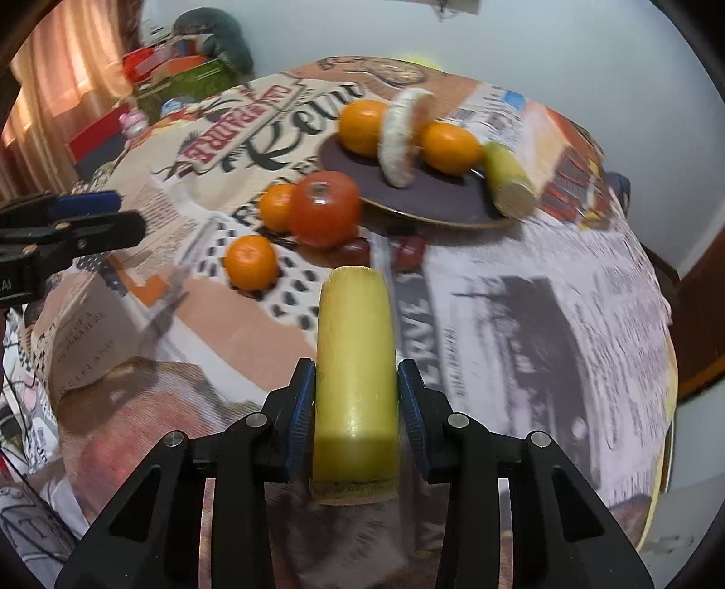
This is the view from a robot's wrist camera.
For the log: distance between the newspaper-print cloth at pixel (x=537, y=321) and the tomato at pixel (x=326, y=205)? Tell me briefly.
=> 6.2 inches or so.
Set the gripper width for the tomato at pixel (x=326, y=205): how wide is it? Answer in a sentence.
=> I'd put it at 1.7 inches.
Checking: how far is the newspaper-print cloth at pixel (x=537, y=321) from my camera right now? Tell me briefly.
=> 6.4 inches or so.
